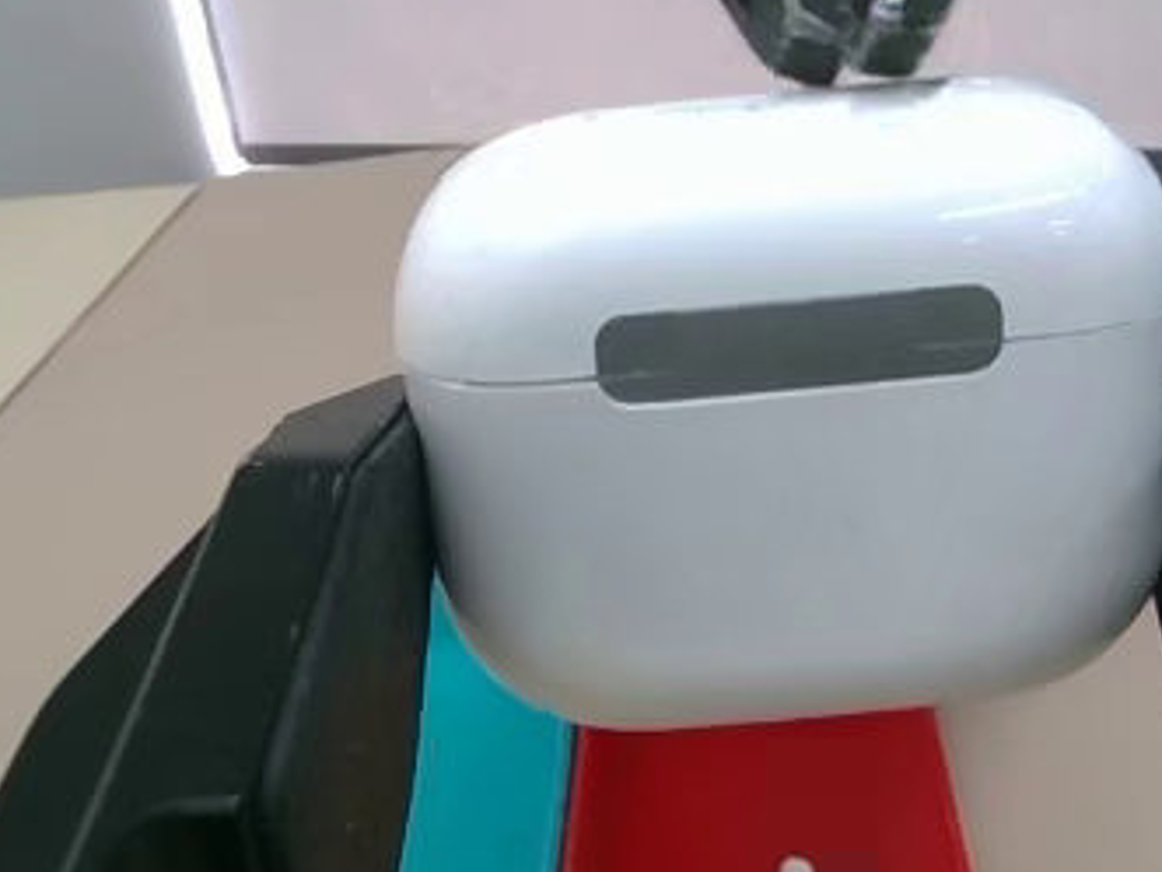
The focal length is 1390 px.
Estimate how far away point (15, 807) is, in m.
0.062
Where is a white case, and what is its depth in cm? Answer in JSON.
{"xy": [789, 383], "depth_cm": 8.4}
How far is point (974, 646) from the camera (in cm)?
8.6
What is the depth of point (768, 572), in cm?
8.6
